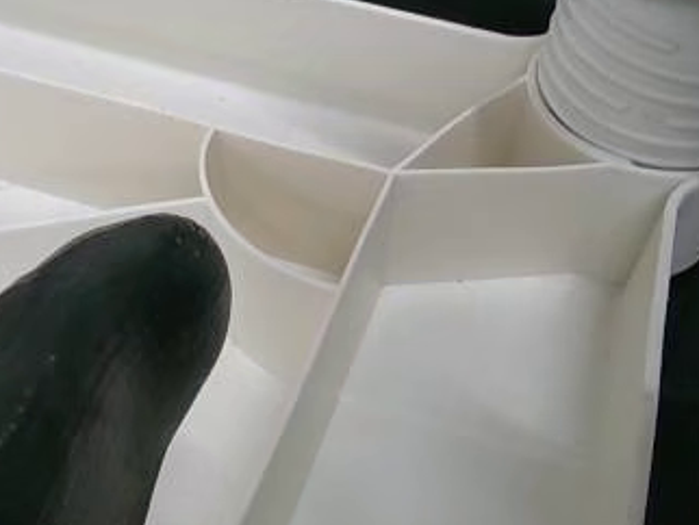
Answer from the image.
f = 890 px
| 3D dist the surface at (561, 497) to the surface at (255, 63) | 138 mm |
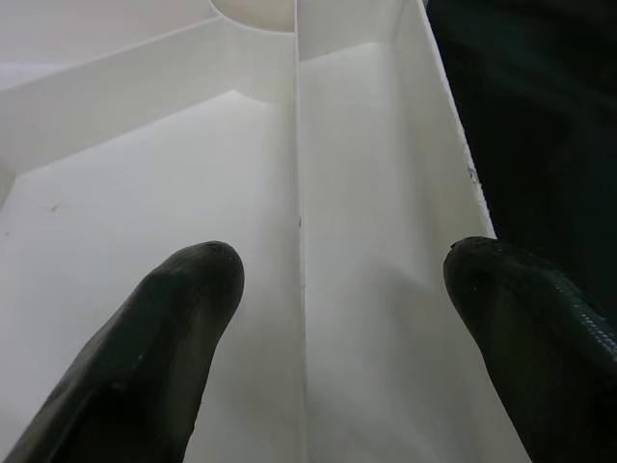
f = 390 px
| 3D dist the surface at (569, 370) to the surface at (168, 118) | 176 mm |
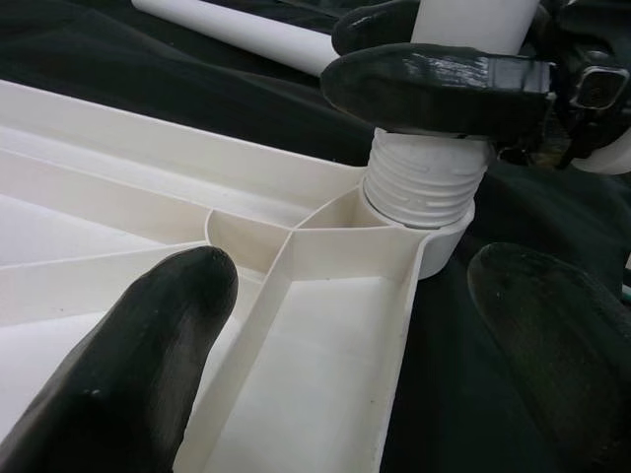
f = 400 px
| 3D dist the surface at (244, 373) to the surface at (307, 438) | 35 mm |
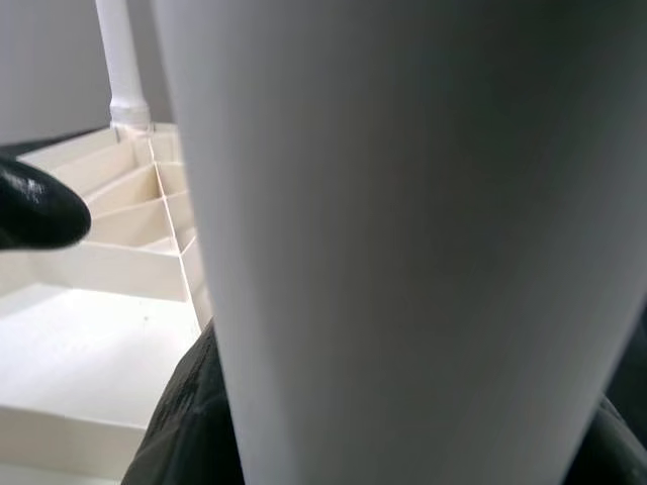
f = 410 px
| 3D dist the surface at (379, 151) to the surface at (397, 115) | 4 mm |
